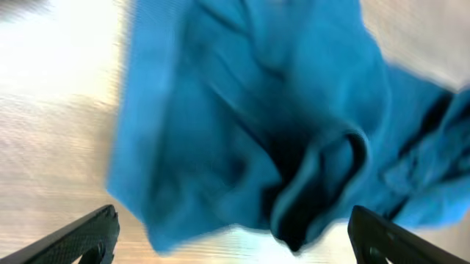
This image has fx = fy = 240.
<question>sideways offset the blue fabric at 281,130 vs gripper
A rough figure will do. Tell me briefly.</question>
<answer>For the blue fabric at 281,130: 0.04 m right.</answer>
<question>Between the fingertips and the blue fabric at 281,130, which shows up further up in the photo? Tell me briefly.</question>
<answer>The blue fabric at 281,130 is further up in the photo.</answer>
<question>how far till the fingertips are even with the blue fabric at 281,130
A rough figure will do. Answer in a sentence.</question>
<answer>It's 0.11 m.</answer>
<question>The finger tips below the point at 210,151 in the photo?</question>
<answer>Yes.</answer>
